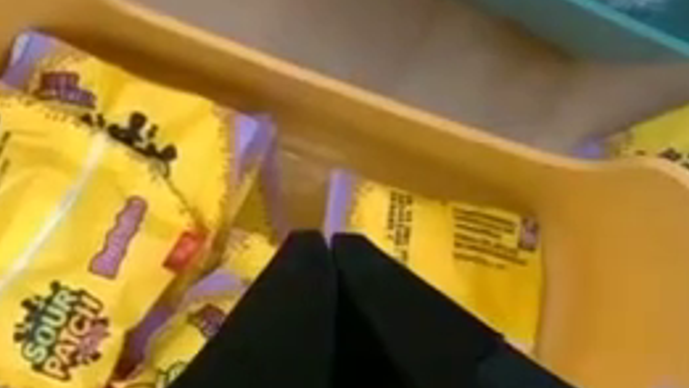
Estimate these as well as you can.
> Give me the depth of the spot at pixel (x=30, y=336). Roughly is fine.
211 mm
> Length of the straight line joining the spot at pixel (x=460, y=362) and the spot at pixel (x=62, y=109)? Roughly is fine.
180 mm
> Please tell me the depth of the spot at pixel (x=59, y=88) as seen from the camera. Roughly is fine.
228 mm
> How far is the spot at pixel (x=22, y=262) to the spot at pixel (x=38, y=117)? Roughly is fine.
38 mm
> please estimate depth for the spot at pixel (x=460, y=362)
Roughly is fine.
72 mm
